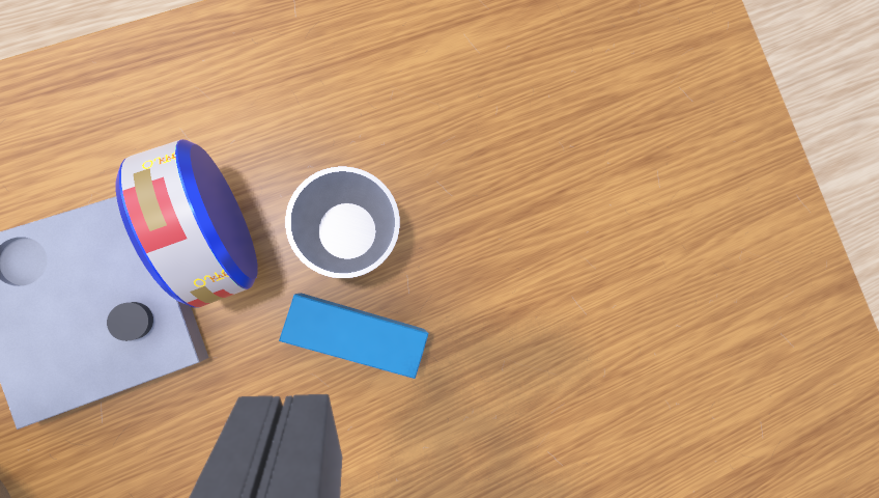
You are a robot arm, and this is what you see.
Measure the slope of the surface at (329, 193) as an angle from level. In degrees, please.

74

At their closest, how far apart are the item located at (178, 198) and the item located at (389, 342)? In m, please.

0.023

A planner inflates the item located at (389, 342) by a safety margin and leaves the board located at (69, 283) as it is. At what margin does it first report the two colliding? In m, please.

0.048

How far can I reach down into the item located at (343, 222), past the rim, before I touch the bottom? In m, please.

0.049

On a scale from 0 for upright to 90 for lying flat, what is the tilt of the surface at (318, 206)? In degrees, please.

21

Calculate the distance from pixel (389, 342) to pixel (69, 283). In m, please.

0.182

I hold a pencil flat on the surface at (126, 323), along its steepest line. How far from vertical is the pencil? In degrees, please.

90

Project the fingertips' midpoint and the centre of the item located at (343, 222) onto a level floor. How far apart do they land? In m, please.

0.060

